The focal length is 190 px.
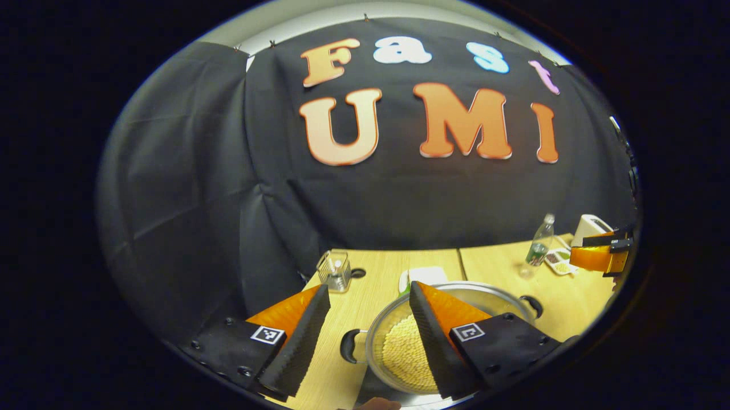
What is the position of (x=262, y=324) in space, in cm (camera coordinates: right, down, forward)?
(-5.3, 6.9, 6.3)

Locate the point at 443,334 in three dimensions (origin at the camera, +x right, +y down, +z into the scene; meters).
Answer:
(0.036, 0.067, 0.057)

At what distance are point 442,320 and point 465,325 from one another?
0.014m

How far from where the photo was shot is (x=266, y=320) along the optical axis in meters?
0.067

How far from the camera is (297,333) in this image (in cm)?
6.0

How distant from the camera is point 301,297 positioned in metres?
0.103

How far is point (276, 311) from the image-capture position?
0.080 meters

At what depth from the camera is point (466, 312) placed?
0.072m

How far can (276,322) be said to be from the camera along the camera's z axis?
0.068 meters

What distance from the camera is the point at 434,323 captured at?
0.069 m

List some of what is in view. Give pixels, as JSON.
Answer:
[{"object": "pot", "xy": [399, 347]}]

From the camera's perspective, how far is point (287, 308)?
8.6 centimetres
